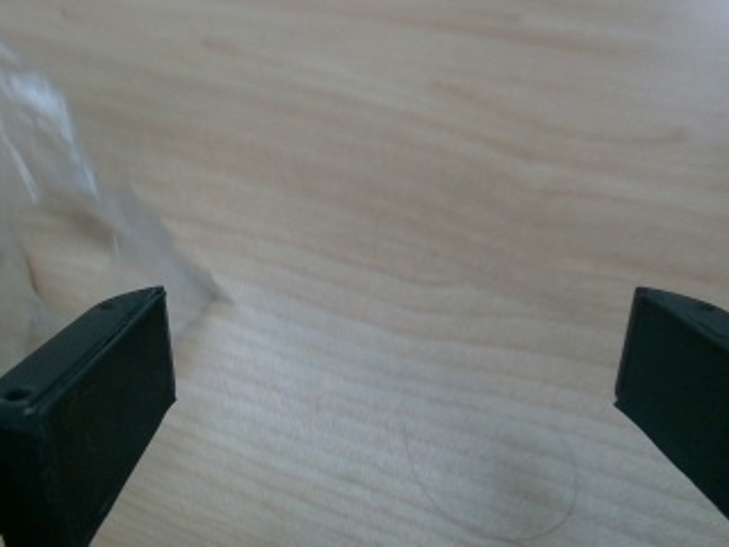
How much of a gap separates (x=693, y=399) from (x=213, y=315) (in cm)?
12.9

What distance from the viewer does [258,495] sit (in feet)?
0.43

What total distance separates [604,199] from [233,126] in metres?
0.15

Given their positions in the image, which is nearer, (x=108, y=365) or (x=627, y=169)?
(x=108, y=365)

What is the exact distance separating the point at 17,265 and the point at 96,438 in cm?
14.8

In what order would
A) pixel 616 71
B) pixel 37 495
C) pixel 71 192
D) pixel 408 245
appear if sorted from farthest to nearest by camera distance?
pixel 616 71
pixel 71 192
pixel 408 245
pixel 37 495

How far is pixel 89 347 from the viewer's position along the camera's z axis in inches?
2.74

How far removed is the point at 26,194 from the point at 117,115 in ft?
0.17

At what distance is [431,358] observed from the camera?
148 mm

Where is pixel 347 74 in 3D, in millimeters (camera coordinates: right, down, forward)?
(-8, -90, 223)

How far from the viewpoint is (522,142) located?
0.636 ft

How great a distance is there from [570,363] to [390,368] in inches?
2.06

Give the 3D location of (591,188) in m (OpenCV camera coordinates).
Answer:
(0.081, -0.031, 0.180)

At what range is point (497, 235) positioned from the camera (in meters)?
0.17

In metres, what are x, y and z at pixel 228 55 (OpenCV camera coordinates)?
(-0.065, -0.105, 0.236)

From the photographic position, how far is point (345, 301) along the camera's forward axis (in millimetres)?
160

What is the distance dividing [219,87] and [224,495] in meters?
0.17

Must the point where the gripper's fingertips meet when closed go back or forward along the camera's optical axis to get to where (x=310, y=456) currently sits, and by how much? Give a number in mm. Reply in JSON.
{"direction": "forward", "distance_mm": 23}

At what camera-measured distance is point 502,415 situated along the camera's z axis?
0.454ft

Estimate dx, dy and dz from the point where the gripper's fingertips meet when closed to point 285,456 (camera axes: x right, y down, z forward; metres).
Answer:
(-0.027, 0.042, 0.023)

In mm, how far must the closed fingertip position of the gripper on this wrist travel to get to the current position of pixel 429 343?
43

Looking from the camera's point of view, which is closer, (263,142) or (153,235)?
(153,235)

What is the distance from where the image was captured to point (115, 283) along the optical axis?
17.3cm

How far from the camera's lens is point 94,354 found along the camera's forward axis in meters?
0.07

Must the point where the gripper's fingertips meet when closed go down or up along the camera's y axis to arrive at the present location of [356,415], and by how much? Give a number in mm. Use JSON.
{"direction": "down", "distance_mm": 32}

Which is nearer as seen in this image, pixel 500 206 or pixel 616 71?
pixel 500 206

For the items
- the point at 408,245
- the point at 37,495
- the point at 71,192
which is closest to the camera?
the point at 37,495
